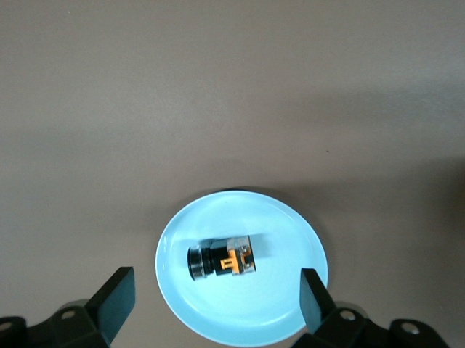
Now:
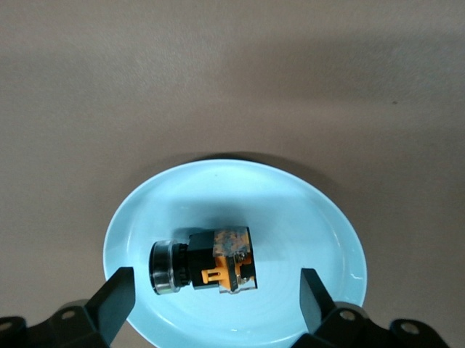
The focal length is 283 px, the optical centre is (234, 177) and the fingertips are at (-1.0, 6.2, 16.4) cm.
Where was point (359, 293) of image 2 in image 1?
[325, 277]
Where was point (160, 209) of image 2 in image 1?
[191, 226]
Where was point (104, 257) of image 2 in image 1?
[156, 259]
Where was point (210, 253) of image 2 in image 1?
[225, 249]
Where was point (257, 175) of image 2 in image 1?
[252, 200]
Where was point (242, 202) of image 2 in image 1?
[244, 218]
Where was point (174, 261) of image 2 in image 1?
[203, 257]
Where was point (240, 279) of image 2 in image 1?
[245, 265]
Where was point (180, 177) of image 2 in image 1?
[204, 205]
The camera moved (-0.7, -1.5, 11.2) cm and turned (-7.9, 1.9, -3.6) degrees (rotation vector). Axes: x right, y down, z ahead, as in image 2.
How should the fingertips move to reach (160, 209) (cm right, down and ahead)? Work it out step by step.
In image 1: (191, 226)
Lens distortion: small
With the camera's turn undone = (191, 226) rotated by (7.9, -1.9, 3.6) degrees = (180, 184)
Parallax in y = 184 - 209 = -25 px
Pixels from centre = 184 - 177 = 7 px
Depth = (focal length * move down - pixels from centre * move ahead) / parallax = (283 * (-1.5) - 7 * 11.2) / (-25) = (-424.5 - 78.4) / (-25) = -502.9 / (-25) = 20.1 cm
Right of the camera = (x - centre x) * depth / focal length = (160 - 234) * 20.1 / 283 = -5.3 cm
Down from the camera = (y - centre y) * depth / focal length = (209 - 177) * 20.1 / 283 = 2.3 cm
From the fingertips = (right, down, depth) - fingertips = (-5.3, 2.3, 20.1) - (-1.0, 6.2, 16.4) = (-4.3, -3.9, 3.7) cm
Would closing now pinch that exact spot? no
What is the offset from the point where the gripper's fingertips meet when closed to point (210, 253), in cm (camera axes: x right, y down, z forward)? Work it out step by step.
In image 1: (225, 249)
Lens distortion: small
With the camera's turn undone = (225, 249) rotated by (7.9, -1.9, 3.6) degrees = (213, 208)
Parallax in y = 208 - 253 = -45 px
Pixels from centre = 208 - 177 = 31 px
Depth = (focal length * move down - pixels from centre * move ahead) / parallax = (283 * (-1.5) - 31 * 11.2) / (-45) = (-424.5 - 347.2) / (-45) = -771.7 / (-45) = 17.1 cm
Right of the camera = (x - centre x) * depth / focal length = (210 - 234) * 17.1 / 283 = -1.5 cm
Down from the camera = (y - centre y) * depth / focal length = (253 - 177) * 17.1 / 283 = 4.6 cm
From the fingertips = (right, down, depth) - fingertips = (-1.5, 4.6, 17.1) - (-1.0, 6.2, 16.4) = (-0.5, -1.6, 0.7) cm
Would closing now pinch that exact spot? maybe
